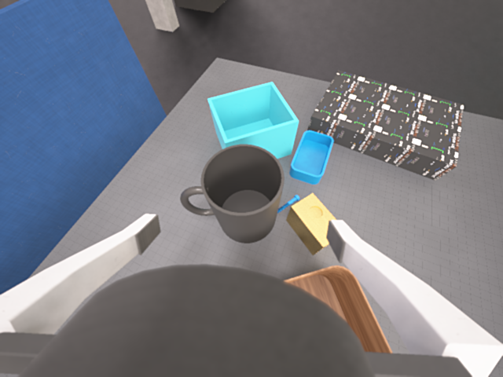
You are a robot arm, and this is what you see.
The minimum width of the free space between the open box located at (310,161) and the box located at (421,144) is 1.1 centimeters.
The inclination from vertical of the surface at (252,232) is 0 deg.
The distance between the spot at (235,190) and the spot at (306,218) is 12.4 centimeters.
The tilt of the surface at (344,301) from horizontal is 90 deg.
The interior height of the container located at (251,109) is 7.5 centimeters.
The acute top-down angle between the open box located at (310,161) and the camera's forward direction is 26 deg.
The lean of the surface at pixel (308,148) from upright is 90 deg.
